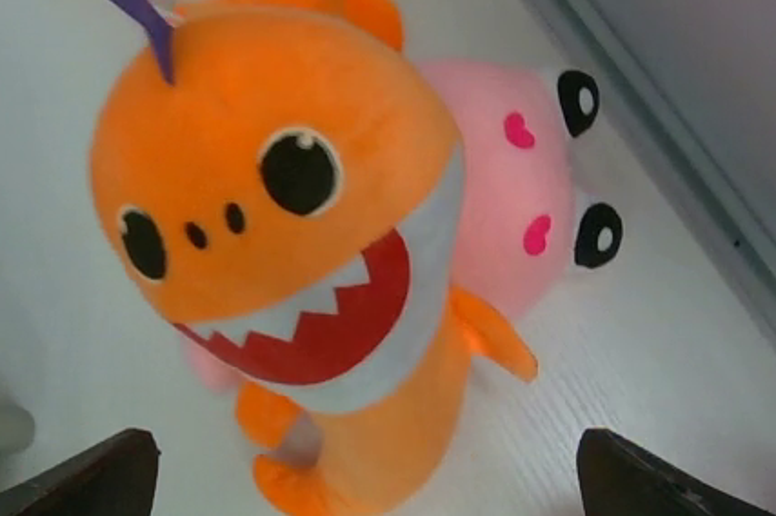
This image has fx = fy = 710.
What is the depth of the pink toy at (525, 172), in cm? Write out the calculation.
Physical size ≈ 9.1 cm
Endpoints: (510, 68), (543, 293)
Size in the image = sqrt((543 - 510)^2 + (293 - 68)^2) = 227 px
Depth = focal length * physical size / size in the image = 710 * 9.1 / 227 = 28.5 cm
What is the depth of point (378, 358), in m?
0.22
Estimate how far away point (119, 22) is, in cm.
38.0
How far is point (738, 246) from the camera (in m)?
0.34
